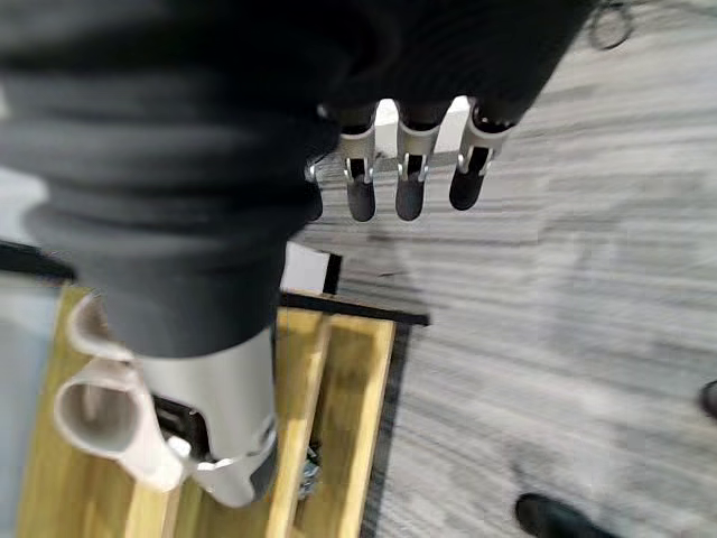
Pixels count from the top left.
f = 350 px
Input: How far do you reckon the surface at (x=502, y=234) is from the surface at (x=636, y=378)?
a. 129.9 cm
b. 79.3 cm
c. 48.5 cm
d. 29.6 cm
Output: d
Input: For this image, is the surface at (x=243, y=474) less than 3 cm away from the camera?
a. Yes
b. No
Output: b
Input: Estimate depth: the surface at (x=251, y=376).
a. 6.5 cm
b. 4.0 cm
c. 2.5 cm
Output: a
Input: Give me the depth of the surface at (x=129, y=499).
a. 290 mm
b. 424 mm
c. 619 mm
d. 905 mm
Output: b
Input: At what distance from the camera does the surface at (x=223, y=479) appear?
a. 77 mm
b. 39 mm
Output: a
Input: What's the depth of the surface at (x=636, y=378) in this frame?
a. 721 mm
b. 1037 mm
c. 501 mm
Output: c
